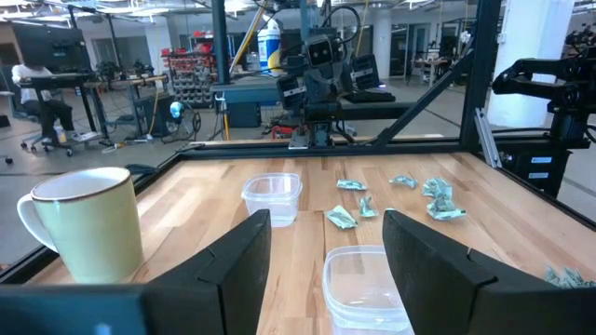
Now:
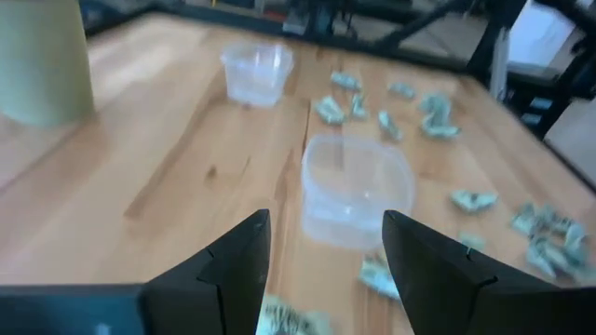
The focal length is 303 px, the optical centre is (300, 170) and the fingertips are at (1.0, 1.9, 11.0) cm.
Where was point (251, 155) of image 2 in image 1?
[280, 276]
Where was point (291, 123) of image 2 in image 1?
[310, 236]
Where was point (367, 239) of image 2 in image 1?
[399, 332]
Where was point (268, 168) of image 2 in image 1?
[296, 285]
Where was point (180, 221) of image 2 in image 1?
out of view
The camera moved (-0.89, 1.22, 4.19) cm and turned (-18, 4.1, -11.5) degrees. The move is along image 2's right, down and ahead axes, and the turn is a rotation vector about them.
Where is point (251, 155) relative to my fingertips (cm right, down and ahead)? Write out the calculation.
Same point in image 1: (280, 276)
Lens distortion: small
With the camera's turn undone = (280, 276) rotated by (18, -4.1, 11.5) degrees = (249, 170)
Parallax in y = 170 − 155 = 15 px
Pixels from centre = 170 − 170 = 0 px
Depth = (focal length × move down − pixels from centre × move ahead) ÷ parallax = (303 × 1.22 − 0 × 4.19) ÷ 15 = (369.66 − 0) ÷ 15 = 369.66 ÷ 15 = 24.6 cm
Right of the camera = (x − centre x) × depth ÷ focal length = (251 − 300) × 24.6 ÷ 303 = -4.0 cm
Down from the camera = (y − centre y) × depth ÷ focal length = (155 − 170) × 24.6 ÷ 303 = -1.2 cm
From the fingertips = (right, down, depth) − fingertips = (-4.0, -1.2, 24.6) − (1.0, 1.9, 11.0) = (-5.0, -3.1, 13.6) cm
Between the fingers? no
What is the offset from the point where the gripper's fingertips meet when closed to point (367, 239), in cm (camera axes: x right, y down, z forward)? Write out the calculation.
Same point in image 1: (399, 332)
Lens distortion: small
With the camera's turn undone = (399, 332) rotated by (18, -4.1, 11.5) degrees = (345, 235)
Parallax in x = 345 − 367 = -22 px
Pixels from centre = 345 − 300 = 45 px
Depth = (focal length × move right − pixels from centre × move ahead) ÷ parallax = (303 × (-0.89) − 45 × 4.19) ÷ (-22) = (-269.67 − 188.55) ÷ (-22) = -458.22 ÷ (-22) = 20.8 cm
Right of the camera = (x − centre x) × depth ÷ focal length = (367 − 300) × 20.8 ÷ 303 = 4.6 cm
Down from the camera = (y − centre y) × depth ÷ focal length = (239 − 170) × 20.8 ÷ 303 = 4.7 cm
From the fingertips = (right, down, depth) − fingertips = (4.6, 4.7, 20.8) − (1.0, 1.9, 11.0) = (3.6, 2.8, 9.8) cm
Between the fingers? no
